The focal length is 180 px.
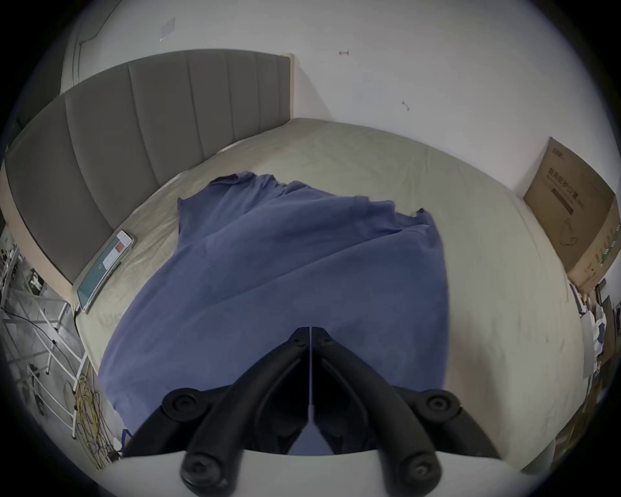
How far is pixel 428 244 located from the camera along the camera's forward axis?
0.239 m

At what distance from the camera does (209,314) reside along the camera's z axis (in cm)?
16.3

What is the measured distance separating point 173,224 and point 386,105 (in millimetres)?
979

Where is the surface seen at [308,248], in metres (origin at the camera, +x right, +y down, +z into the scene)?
(-0.003, -0.002, 0.224)

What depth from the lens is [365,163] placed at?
41.7cm

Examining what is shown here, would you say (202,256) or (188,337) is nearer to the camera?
(188,337)

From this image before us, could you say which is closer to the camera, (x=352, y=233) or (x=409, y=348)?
(x=409, y=348)

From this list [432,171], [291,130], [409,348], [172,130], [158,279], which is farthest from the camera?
[291,130]

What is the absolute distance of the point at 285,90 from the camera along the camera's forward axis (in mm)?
648

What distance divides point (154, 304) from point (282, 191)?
0.810 ft

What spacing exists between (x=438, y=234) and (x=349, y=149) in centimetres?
36.4

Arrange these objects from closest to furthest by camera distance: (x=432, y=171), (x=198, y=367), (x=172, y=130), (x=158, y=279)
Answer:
(x=198, y=367)
(x=158, y=279)
(x=172, y=130)
(x=432, y=171)

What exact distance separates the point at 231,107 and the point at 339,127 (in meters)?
0.467

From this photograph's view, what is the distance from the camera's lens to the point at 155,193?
31.6 centimetres

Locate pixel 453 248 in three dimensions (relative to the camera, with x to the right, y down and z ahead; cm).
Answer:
(23.6, -0.2, 24.4)

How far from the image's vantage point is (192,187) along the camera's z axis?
0.324 meters

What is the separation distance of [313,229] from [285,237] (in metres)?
0.038

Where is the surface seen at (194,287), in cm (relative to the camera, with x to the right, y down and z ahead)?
(-13.1, 4.3, 17.8)

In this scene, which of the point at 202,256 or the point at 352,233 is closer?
the point at 202,256

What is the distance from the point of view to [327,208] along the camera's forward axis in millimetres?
242

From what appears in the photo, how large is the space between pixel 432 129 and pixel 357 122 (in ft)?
1.273

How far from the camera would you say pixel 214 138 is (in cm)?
43.7

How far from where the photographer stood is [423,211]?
0.279 meters
